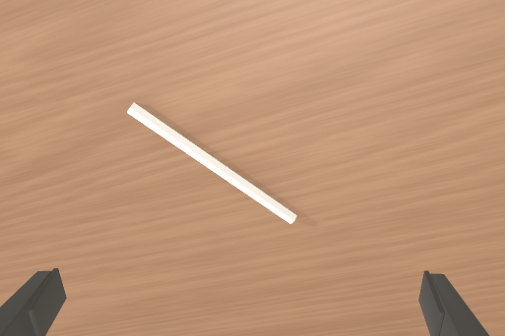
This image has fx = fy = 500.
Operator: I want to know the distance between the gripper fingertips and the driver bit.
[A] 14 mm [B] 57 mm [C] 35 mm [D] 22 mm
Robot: [B] 57 mm
